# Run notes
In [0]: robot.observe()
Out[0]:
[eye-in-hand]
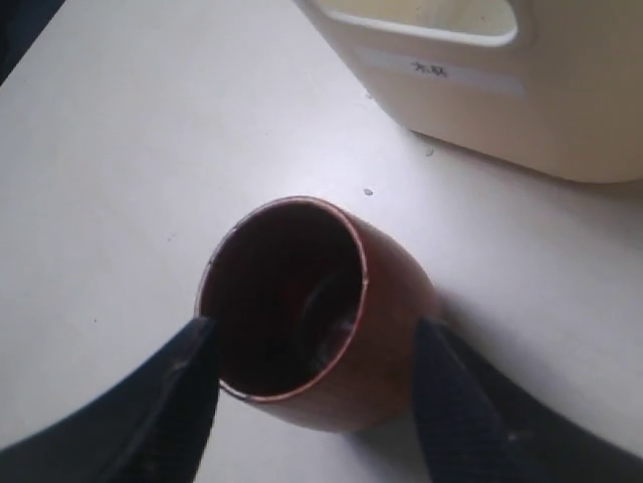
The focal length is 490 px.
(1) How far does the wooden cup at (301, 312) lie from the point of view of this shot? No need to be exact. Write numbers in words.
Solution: twenty-one centimetres
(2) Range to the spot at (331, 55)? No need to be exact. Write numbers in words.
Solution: thirty centimetres
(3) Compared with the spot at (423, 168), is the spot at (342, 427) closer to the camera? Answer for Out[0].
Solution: yes
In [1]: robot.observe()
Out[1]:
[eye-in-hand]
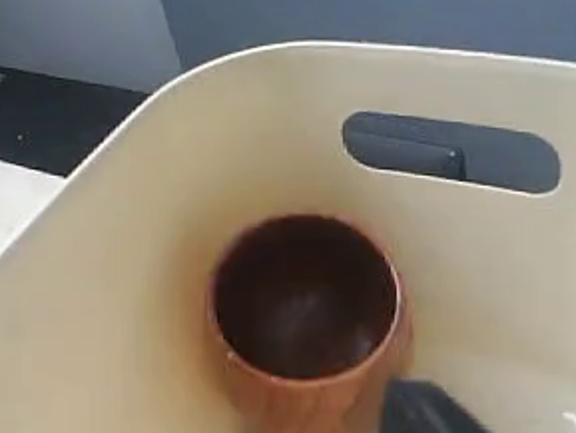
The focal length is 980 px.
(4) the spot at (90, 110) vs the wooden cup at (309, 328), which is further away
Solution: the spot at (90, 110)
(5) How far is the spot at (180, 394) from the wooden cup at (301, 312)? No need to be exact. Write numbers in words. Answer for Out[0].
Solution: twelve centimetres
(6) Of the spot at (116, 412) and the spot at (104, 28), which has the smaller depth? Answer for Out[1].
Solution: the spot at (116, 412)
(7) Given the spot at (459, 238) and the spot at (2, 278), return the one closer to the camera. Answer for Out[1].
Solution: the spot at (2, 278)
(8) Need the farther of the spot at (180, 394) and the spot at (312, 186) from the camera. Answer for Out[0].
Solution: the spot at (312, 186)
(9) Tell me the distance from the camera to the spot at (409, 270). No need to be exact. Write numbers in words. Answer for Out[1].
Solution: thirty-seven centimetres
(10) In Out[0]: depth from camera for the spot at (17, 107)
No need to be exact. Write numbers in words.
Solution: fifty-one centimetres
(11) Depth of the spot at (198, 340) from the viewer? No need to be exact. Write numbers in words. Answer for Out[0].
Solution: ten centimetres
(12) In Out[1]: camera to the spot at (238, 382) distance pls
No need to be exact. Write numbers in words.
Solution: thirty-six centimetres
